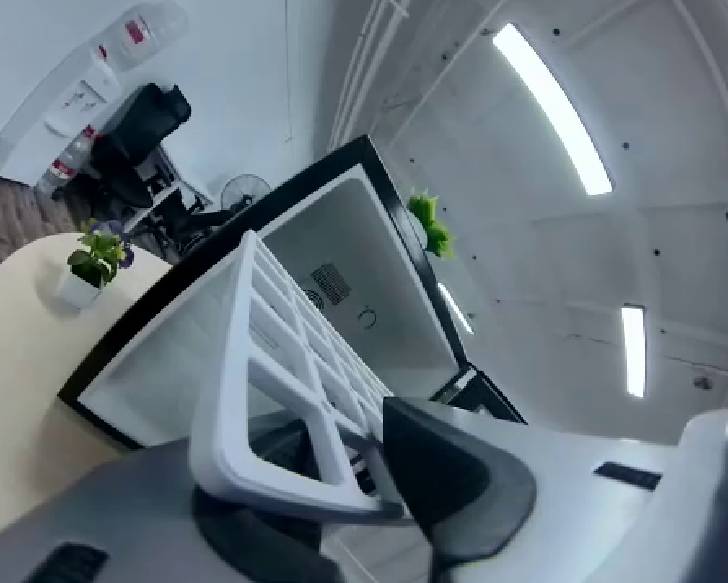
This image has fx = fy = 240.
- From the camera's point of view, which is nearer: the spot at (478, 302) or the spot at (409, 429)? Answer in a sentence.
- The spot at (409, 429) is closest.
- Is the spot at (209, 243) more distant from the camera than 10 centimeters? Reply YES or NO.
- YES
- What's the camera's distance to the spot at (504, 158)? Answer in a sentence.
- That's 268 centimeters.
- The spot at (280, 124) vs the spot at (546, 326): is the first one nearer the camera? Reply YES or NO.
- YES
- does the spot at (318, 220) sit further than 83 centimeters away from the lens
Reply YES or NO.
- NO
